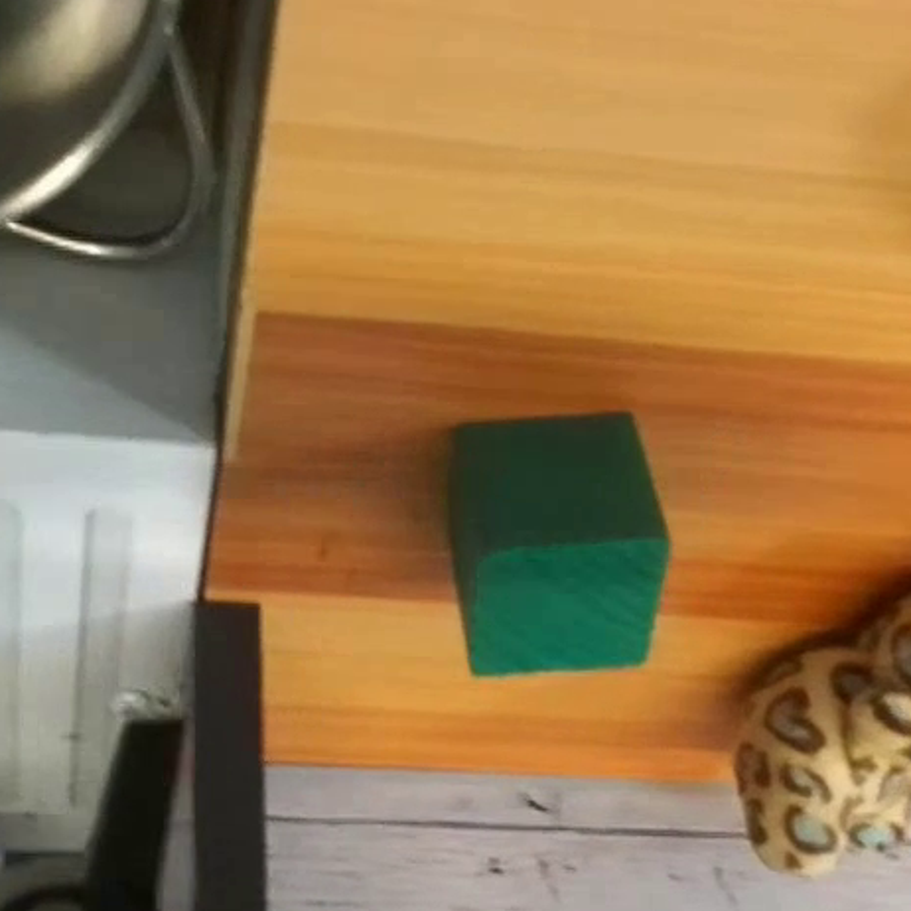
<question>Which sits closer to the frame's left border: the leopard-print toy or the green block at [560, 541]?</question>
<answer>The green block</answer>
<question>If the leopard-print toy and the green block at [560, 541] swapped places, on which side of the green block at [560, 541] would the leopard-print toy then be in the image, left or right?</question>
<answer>Left</answer>
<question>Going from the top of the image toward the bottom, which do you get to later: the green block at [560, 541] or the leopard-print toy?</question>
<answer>The leopard-print toy</answer>
